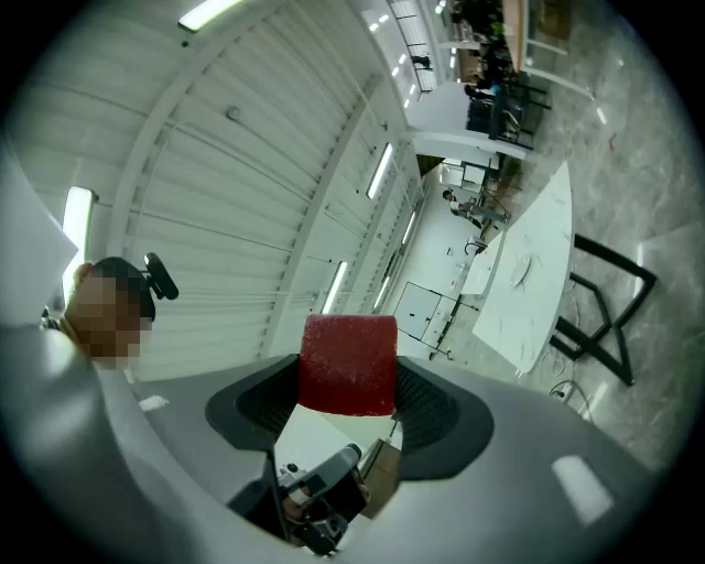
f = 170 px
The camera is separated from the red meat seen at (348, 364) by 0.10 meters.
The z-distance from the camera to the spot at pixel (301, 179) is 1.95 meters.
In the comparison between the spot at pixel (366, 150) and the spot at pixel (232, 316), the closer to the camera is the spot at pixel (232, 316).
The estimated depth of the spot at pixel (441, 261) from the camera is 5.20 meters.
Seen from the camera, of the spot at pixel (212, 338) and the spot at pixel (217, 219) the further one is the spot at pixel (212, 338).
From the viewpoint of this photo, the spot at pixel (300, 224) is 2.26 meters away.
